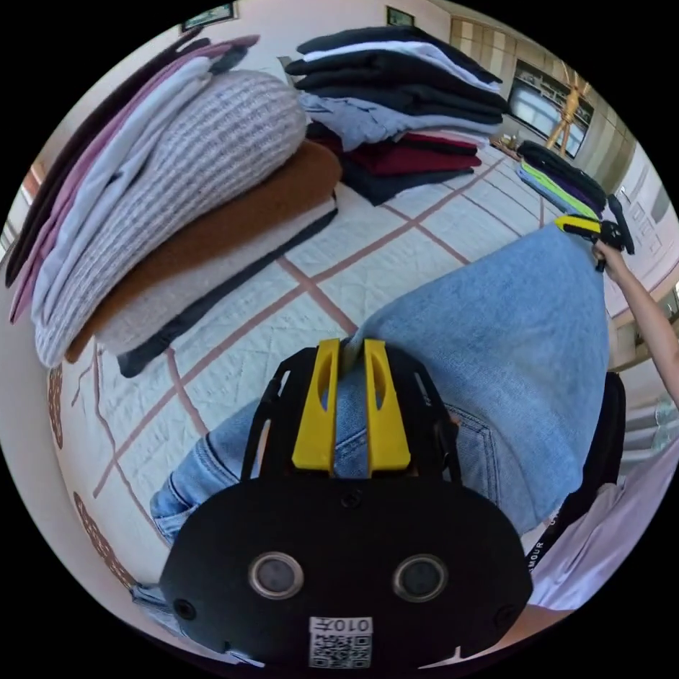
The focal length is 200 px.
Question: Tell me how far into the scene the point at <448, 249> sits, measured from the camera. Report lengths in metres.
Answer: Looks like 0.307 metres.

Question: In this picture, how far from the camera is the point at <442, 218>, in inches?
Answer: The point at <442, 218> sits about 13.4 inches away.

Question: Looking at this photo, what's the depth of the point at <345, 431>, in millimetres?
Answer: It's about 184 millimetres away.

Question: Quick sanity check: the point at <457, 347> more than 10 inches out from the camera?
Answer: no

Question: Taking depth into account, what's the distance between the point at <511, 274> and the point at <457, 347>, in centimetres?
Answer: Somewhere around 21.1 centimetres.

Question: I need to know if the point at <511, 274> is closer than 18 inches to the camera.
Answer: yes

